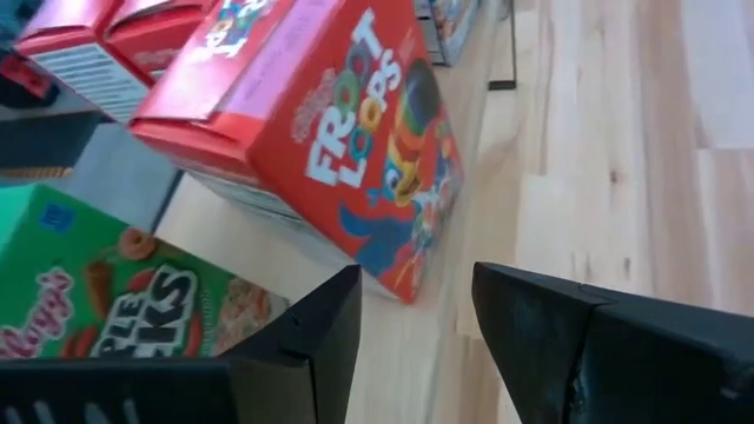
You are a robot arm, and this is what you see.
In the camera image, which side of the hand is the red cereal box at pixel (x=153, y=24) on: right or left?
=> Left
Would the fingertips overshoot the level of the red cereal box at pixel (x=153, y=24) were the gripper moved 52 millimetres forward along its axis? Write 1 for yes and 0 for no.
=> 1
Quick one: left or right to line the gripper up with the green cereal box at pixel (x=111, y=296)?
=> Left
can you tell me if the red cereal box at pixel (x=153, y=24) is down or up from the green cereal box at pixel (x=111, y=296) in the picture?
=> Up
